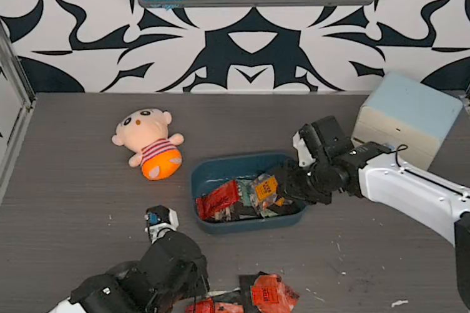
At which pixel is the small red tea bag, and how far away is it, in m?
(216, 205), 0.984 m
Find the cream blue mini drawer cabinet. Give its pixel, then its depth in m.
(419, 116), 1.007 m
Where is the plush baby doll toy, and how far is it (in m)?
(145, 131), 1.047 m
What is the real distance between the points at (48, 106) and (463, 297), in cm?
103.9
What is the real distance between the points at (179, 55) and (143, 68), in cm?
10.2
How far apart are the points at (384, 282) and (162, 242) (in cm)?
51.1
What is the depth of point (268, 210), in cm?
96.2
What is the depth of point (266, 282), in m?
0.901
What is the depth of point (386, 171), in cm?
64.5
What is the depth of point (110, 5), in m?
1.065
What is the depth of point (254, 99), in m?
1.236
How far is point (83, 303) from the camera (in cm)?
55.3
